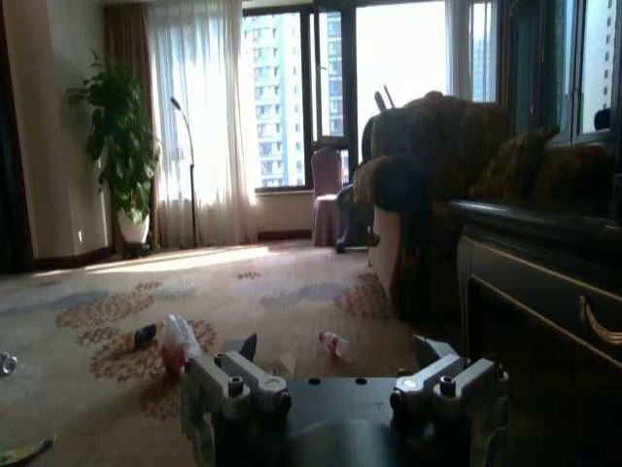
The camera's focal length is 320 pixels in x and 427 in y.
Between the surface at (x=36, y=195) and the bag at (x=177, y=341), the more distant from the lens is the surface at (x=36, y=195).
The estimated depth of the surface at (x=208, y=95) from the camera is 13.2 feet.
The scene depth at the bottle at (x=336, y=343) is 4.4 feet.
